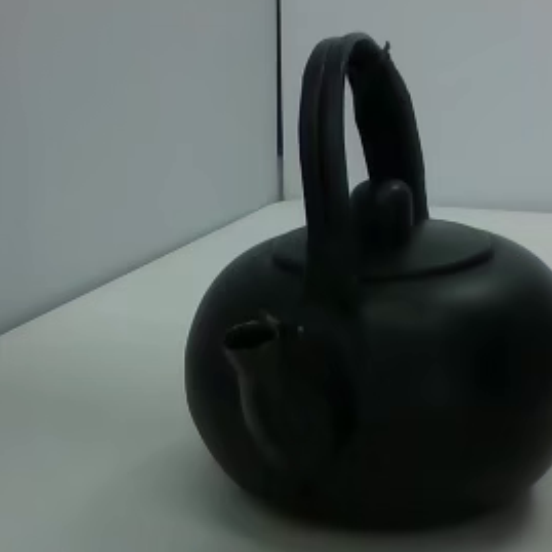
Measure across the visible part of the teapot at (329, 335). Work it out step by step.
Actual size ≈ 11.2 cm
Edges: (199, 430), (476, 228)
Size in pixels = √((476 − 199)² + (430 − 228)²) = 343 px
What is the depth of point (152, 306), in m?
0.667
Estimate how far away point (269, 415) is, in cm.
38.3
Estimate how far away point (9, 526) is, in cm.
43.8
